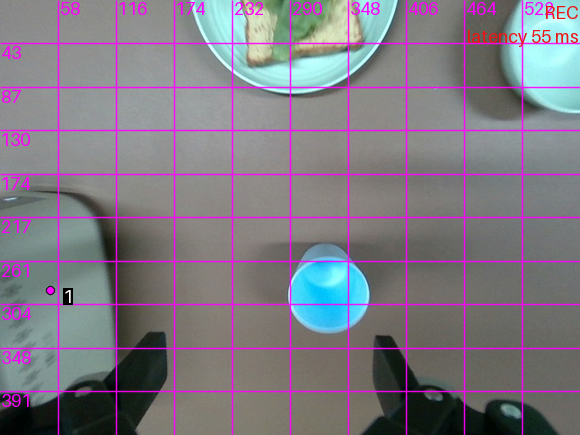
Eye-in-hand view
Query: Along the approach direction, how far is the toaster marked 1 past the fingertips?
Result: 6.0in
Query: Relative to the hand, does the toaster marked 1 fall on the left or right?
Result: left
